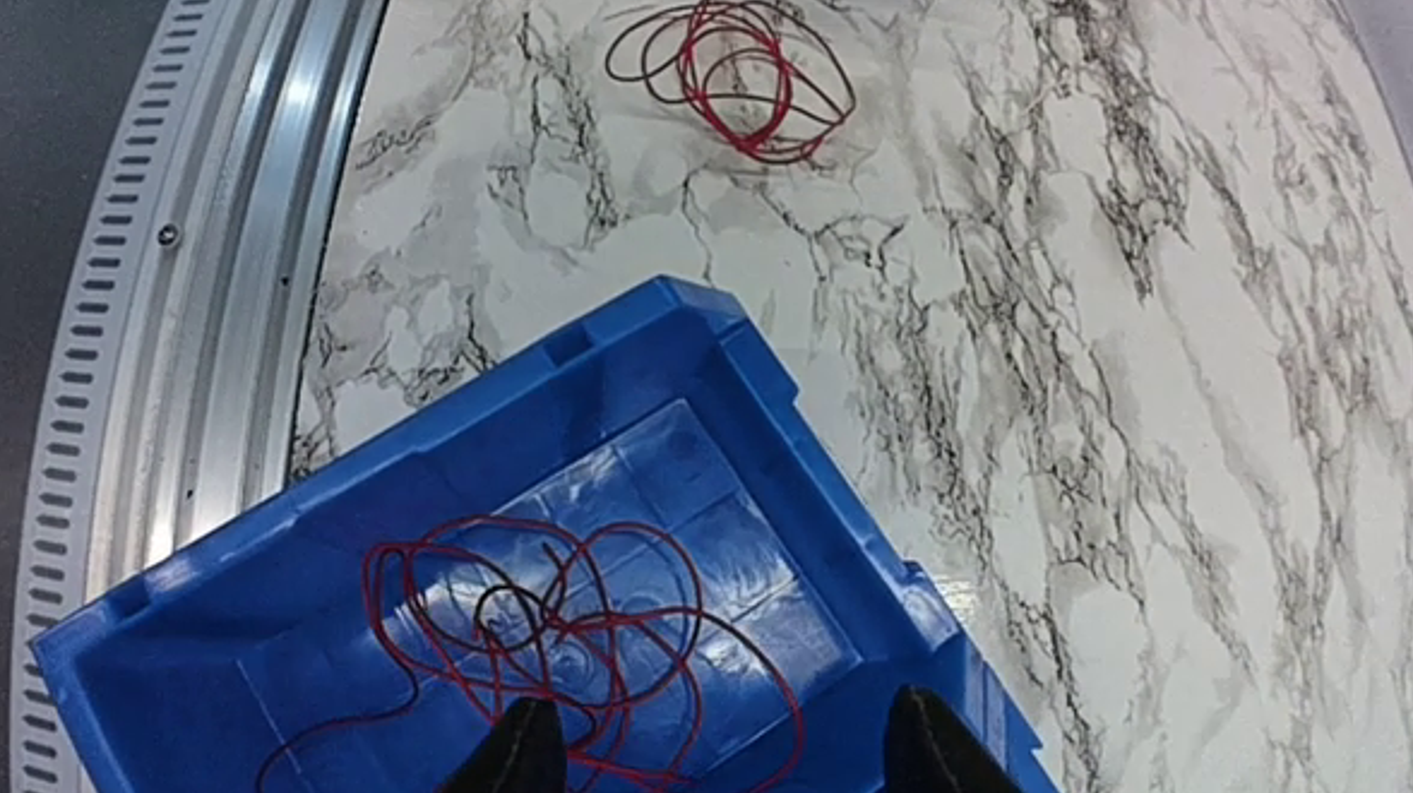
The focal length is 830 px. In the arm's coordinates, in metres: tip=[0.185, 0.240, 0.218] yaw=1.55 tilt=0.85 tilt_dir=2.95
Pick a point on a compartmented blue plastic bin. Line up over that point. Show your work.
Compartmented blue plastic bin: at (251, 681)
Going straight down, the gripper lands at: (618, 670)
Gap right in the picture ≈ -0.137 m
Gap up in the picture ≈ -0.015 m
Picture right, in the arm's axes = (cos(yaw), sin(yaw)) = (cos(1.55), sin(1.55)) = (0.021, 1.000)
Picture up, in the arm's axes = (-sin(yaw), cos(yaw)) = (-1.000, 0.021)
Move = gap right * picture right + gap up * picture up = -0.137 * (0.021, 1.000) + (-0.015) * (-1.000, 0.021) = (0.012, -0.137) m
New position = tip + move = (0.185, 0.240) + (0.012, -0.137) = (0.197, 0.103) m
Distance to move = sqrt(0.012^2 + (-0.137)^2) = 0.138 m
Lined up before the move (within 0.02 m)? 0.138 >= 0.02, so no
